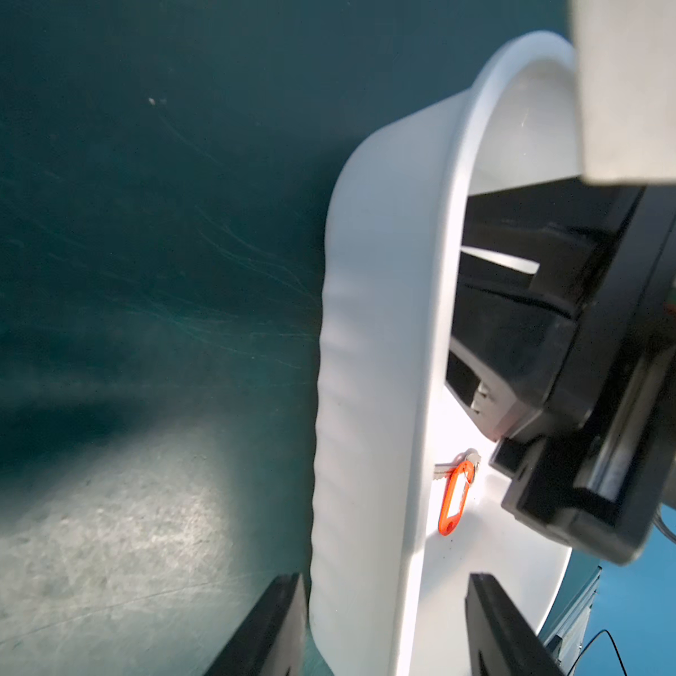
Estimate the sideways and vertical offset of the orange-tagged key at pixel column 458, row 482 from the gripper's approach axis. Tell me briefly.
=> Shift 43 millimetres to the right and 82 millimetres down.
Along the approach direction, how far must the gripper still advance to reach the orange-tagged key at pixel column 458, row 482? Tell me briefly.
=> Roughly 111 millimetres.
